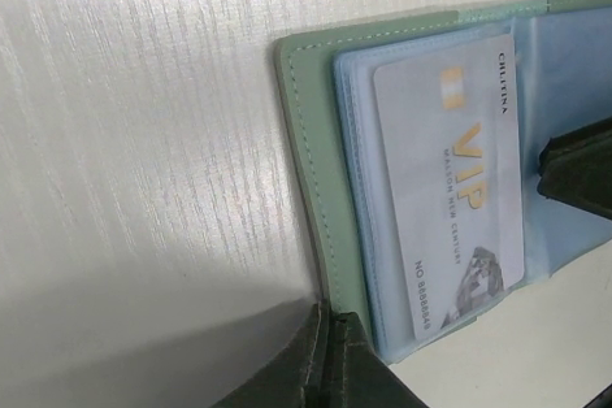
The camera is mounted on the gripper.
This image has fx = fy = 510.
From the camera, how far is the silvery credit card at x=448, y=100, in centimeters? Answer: 14.5 cm
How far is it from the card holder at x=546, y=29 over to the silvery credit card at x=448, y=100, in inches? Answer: 1.9 in
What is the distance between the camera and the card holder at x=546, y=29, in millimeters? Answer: 164 mm
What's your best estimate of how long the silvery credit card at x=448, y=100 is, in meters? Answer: 0.085 m
